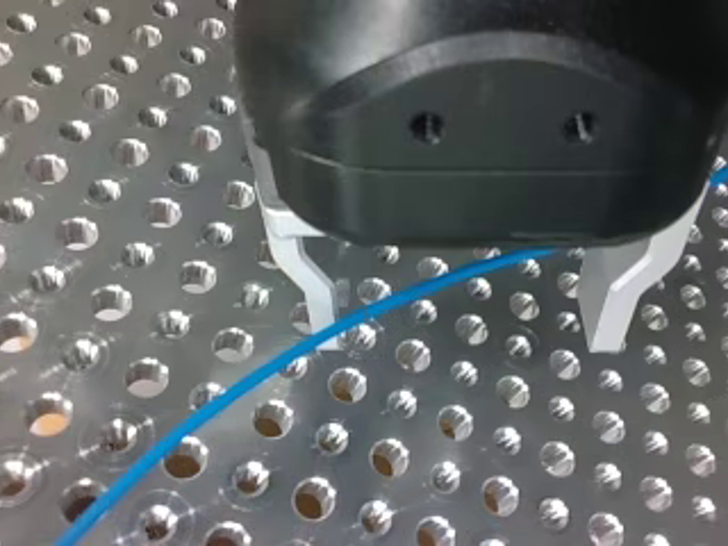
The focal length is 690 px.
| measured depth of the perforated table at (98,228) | 6.7 in |
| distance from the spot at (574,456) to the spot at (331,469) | 2.5 in |
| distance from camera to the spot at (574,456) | 6.8 in |
